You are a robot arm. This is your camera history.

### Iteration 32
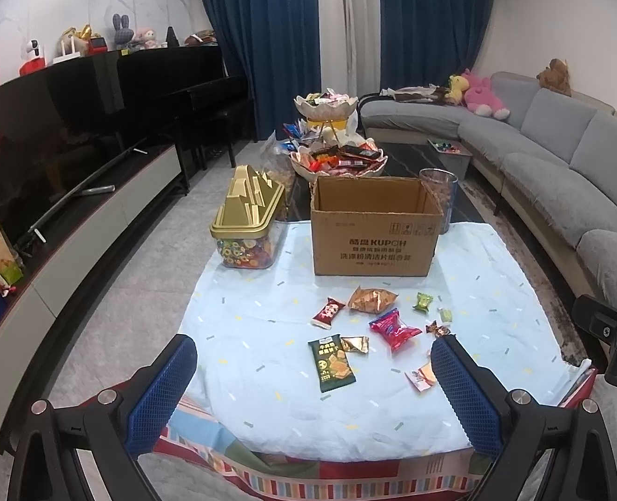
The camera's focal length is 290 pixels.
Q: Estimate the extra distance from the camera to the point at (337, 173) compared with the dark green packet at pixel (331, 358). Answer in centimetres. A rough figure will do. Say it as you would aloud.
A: Thirty-four centimetres

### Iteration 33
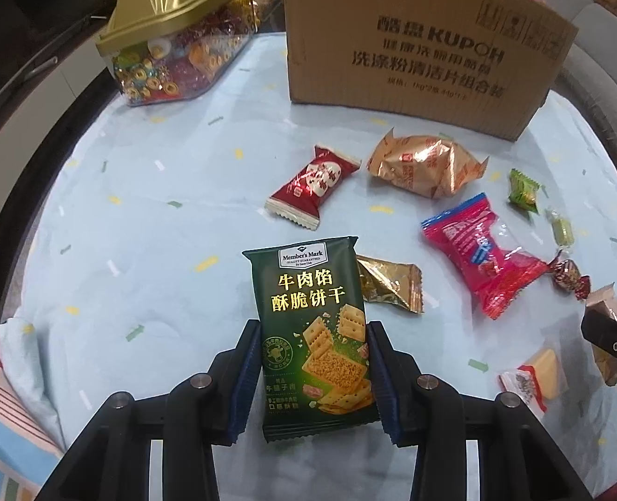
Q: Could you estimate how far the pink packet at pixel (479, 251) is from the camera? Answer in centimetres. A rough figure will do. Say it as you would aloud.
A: Fourteen centimetres
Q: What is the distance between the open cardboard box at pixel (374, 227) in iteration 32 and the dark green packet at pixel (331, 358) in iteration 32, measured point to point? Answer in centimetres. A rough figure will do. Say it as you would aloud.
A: Twenty-three centimetres
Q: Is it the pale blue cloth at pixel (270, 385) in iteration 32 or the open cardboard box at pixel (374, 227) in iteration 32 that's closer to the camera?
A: The pale blue cloth

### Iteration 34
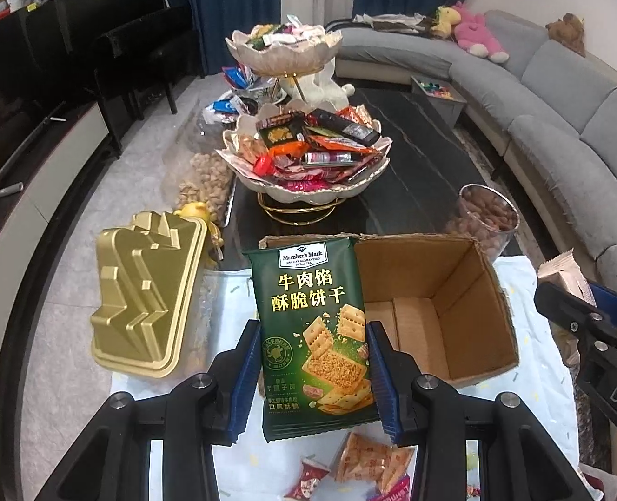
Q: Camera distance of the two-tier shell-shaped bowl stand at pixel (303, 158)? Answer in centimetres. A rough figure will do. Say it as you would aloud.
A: Forty-one centimetres
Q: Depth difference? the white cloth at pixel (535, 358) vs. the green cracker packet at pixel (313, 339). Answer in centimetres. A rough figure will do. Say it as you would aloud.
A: Twenty-one centimetres
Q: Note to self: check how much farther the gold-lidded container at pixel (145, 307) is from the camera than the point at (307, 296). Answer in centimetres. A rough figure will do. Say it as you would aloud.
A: Thirteen centimetres
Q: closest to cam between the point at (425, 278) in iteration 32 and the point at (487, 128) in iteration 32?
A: The point at (425, 278) in iteration 32

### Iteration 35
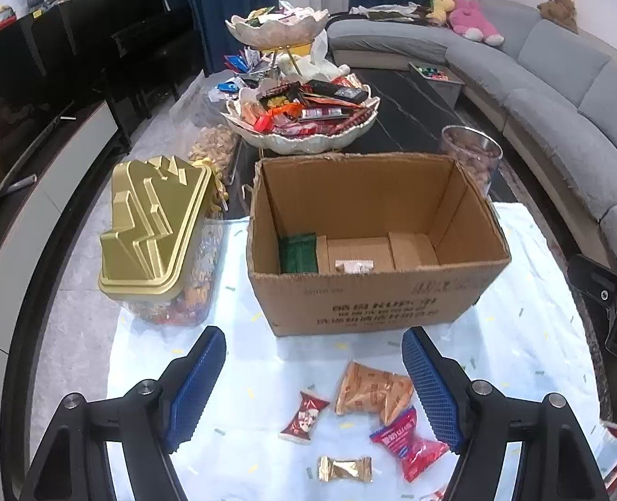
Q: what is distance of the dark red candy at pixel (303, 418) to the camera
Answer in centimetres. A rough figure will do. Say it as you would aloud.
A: Twenty-six centimetres

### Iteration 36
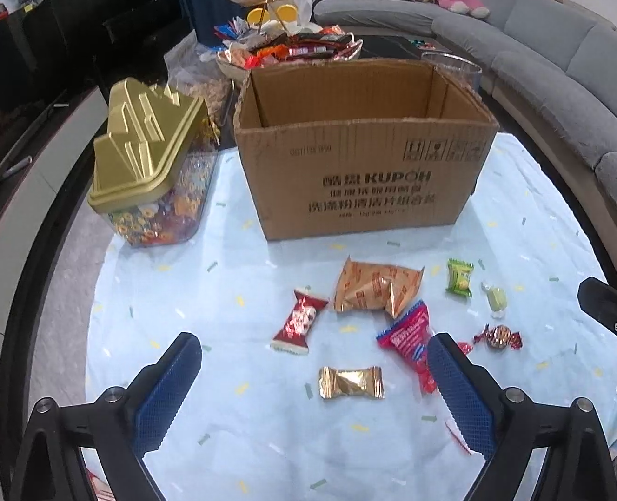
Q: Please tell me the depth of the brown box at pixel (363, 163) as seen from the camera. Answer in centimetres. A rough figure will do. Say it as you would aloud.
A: Twenty-three centimetres
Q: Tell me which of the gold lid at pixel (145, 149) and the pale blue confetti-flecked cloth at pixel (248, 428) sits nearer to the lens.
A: The pale blue confetti-flecked cloth
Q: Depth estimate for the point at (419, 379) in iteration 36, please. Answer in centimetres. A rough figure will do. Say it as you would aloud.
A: Twenty-three centimetres
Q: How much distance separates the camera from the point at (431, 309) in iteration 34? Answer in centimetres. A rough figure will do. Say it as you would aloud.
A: Thirty-seven centimetres

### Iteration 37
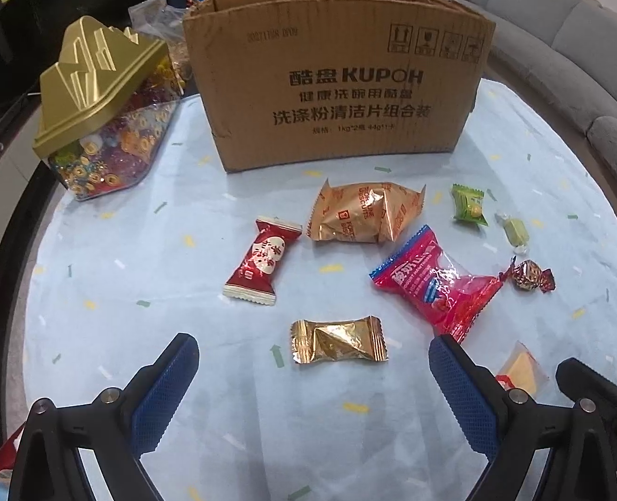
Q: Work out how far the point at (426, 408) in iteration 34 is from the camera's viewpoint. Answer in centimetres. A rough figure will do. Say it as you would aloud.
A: Six centimetres
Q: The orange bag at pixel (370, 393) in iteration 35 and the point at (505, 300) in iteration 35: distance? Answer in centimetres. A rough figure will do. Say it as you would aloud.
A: Twenty-five centimetres
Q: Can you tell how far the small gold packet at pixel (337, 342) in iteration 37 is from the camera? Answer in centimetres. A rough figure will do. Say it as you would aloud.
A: Sixteen centimetres
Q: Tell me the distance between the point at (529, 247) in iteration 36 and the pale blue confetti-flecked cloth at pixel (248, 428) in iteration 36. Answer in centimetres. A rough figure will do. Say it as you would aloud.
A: Thirty-eight centimetres
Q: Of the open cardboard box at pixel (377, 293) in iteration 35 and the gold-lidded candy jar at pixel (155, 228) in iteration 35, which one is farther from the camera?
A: The gold-lidded candy jar
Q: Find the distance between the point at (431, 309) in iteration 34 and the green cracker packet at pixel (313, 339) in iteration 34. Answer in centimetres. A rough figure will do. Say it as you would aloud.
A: Thirty-two centimetres
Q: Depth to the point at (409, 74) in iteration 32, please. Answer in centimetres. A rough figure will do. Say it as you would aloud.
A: Two hundred thirty centimetres
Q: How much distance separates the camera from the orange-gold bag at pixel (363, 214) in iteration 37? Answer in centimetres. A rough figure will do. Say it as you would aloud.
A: Eighteen centimetres
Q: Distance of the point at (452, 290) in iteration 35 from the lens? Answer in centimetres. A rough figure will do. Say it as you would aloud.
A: Twenty-four centimetres
